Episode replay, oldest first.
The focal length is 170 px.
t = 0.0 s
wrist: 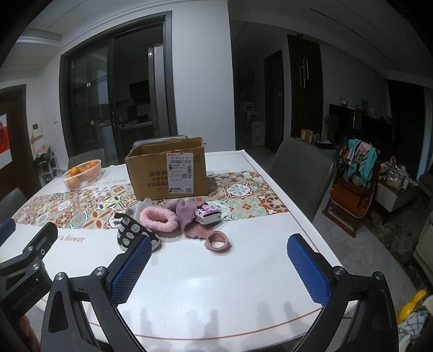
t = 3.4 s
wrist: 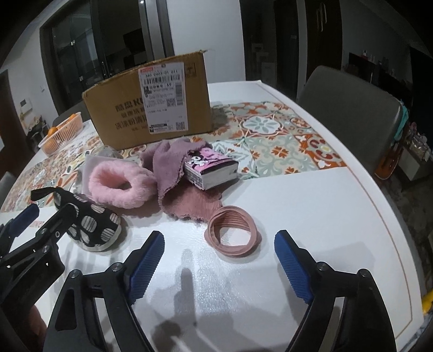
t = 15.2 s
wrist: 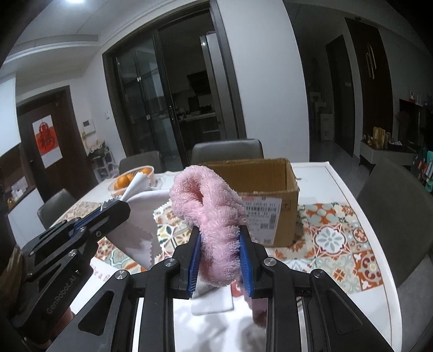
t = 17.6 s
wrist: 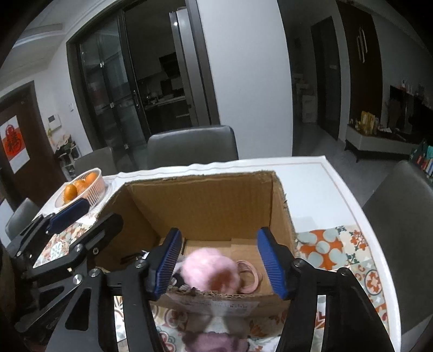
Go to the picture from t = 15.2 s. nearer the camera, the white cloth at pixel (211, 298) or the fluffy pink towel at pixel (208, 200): The fluffy pink towel.
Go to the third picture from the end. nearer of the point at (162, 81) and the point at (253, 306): The point at (253, 306).
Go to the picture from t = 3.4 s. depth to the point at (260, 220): 16.5 centimetres.
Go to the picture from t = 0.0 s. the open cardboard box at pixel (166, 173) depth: 45.2 centimetres.
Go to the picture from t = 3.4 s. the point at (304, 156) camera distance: 22.8 centimetres.
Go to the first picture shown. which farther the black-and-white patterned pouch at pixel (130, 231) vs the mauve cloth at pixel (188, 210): The mauve cloth.
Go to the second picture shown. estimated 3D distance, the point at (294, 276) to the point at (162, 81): 28.3 centimetres.
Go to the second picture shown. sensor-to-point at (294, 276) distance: 7.6 centimetres.
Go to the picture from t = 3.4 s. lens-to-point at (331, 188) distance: 18.1 centimetres.
